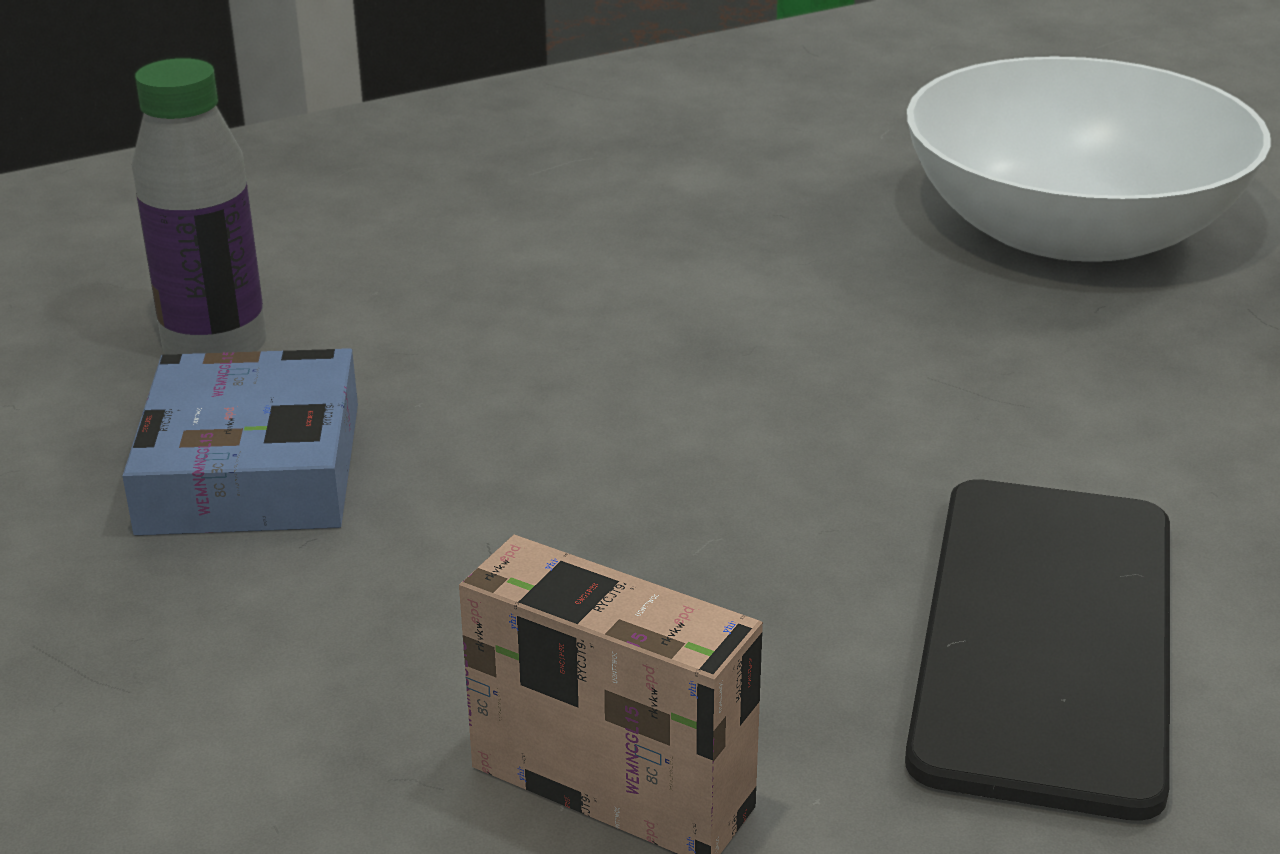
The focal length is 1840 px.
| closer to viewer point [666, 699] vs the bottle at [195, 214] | Point [666, 699]. |
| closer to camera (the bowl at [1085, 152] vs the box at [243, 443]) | The box. |
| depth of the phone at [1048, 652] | 59.1 cm. |
